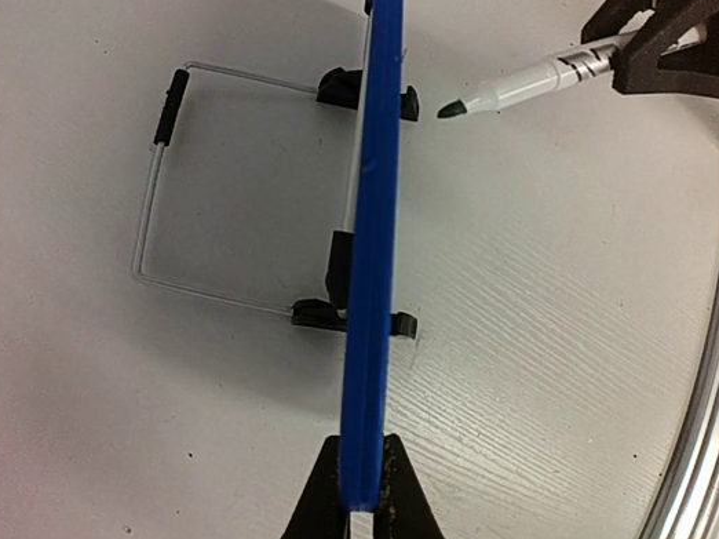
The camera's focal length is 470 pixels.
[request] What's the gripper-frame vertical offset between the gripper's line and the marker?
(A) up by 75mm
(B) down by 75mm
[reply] A
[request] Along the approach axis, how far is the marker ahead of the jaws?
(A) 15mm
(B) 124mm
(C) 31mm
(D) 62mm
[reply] D
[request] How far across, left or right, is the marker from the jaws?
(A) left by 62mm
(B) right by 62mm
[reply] B
